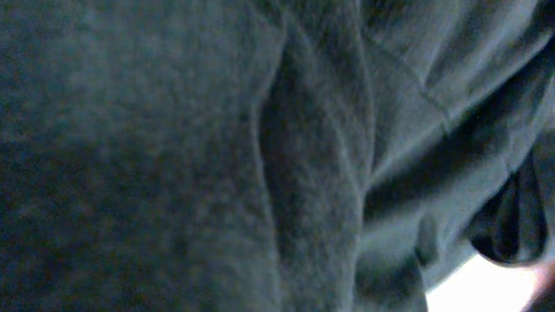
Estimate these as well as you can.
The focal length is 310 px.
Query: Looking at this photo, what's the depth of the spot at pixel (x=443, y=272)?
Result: approximately 197 mm
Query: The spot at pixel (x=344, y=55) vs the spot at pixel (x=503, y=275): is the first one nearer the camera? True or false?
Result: true
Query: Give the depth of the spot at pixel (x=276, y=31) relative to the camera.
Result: approximately 82 mm
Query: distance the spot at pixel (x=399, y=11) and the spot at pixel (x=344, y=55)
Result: approximately 31 mm
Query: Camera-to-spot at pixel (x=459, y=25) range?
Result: approximately 125 mm
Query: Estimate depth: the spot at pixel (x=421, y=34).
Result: approximately 114 mm
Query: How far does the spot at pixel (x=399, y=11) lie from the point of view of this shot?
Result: approximately 106 mm
